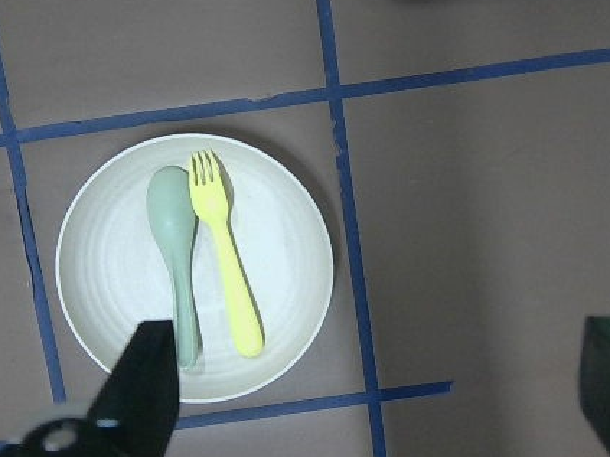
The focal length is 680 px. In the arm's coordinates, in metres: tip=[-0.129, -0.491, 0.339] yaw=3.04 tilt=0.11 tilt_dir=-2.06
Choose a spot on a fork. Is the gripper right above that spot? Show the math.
Fork: at (206, 188)
Spot straight below the gripper: (337, 175)
Error right in the picture ≈ -0.093 m
Error up in the picture ≈ -0.004 m
Picture right, in the arm's axes = (cos(yaw), sin(yaw)) = (cos(3.04), sin(3.04)) = (-0.995, 0.101)
Picture up, in the arm's axes = (-sin(yaw), cos(yaw)) = (-0.101, -0.995)
Move = error right * picture right + error up * picture up = -0.093 * (-0.995, 0.101) + (-0.004) * (-0.101, -0.995) = (0.093, -0.005) m
New position = tip + move = (-0.129, -0.491) + (0.093, -0.005) = (-0.036, -0.496) m
Distance to move = sqrt(0.093^2 + (-0.005)^2) = 0.093 m
Lined up (within 0.02 m)? 0.093 >= 0.02, so no
